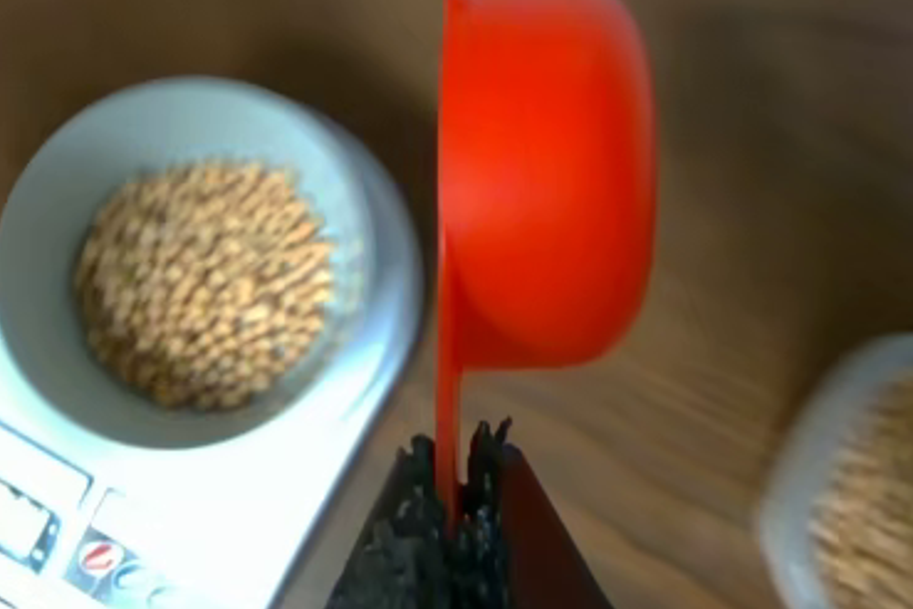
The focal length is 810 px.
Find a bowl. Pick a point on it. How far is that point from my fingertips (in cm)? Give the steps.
Where the fingertips would meet: pixel (433, 523), depth ≈ 9.5 cm
Bowl: pixel (181, 120), depth ≈ 28.0 cm
Forward = object depth - fingertip depth = 28.0 - 9.5 = 18.5 cm
Right of the fingertips ≈ -8.8 cm
Down from the fingertips ≈ -7.3 cm
Distance = √(forward² + right² + down²) = √(18.5² + (-8.8)² + (-7.3)²) = 21.7 cm
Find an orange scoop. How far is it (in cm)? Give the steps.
Pixel: (545, 85)
Edge pixels: (440, 244), (653, 246)
Size in the image = √((653 - 440)² + (246 - 244)²) = 213 px
Real size ≈ 2.7 cm
Depth = focal length · real size / size in the image = 810 · 2.7 / 213 = 10.3 cm
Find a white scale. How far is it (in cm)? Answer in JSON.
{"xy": [115, 543], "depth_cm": 29.8}
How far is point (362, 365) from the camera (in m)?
0.299
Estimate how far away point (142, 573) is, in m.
0.297
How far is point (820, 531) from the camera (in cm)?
26.5
